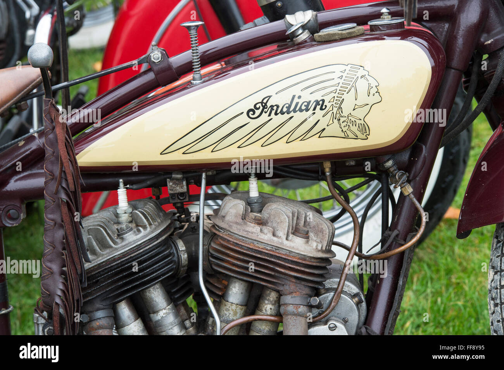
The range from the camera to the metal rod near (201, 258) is 117 centimetres.
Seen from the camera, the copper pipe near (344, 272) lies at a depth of 117 centimetres.
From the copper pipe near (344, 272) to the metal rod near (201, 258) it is 22 centimetres.
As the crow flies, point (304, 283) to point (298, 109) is 26 centimetres.
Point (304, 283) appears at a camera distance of 115 centimetres.
